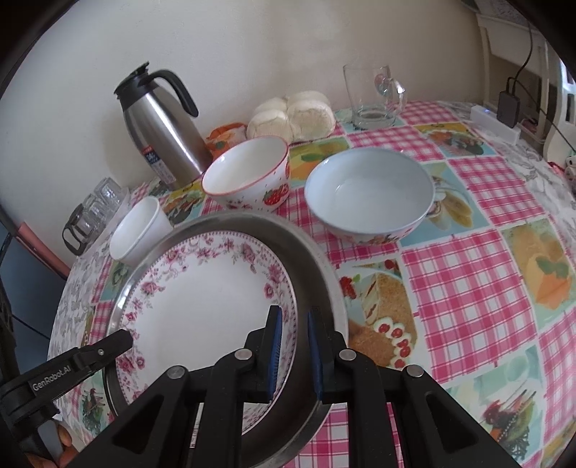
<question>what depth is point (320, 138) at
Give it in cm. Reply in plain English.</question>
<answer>Relative to the camera, point (320, 138) sits at a depth of 34.1 cm.</answer>
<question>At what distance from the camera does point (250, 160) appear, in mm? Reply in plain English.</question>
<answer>From where the picture was taken, point (250, 160) is about 282 mm away.</answer>
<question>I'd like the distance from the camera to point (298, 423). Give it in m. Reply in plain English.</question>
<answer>The z-distance from the camera to point (298, 423) is 0.091 m.</answer>
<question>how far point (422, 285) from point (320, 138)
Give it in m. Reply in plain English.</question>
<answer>The segment joining point (422, 285) and point (320, 138) has a length of 0.292 m.</answer>
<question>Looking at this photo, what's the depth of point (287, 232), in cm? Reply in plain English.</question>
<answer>In this image, the depth of point (287, 232) is roughly 16.9 cm.</answer>
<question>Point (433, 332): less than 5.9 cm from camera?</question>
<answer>no</answer>
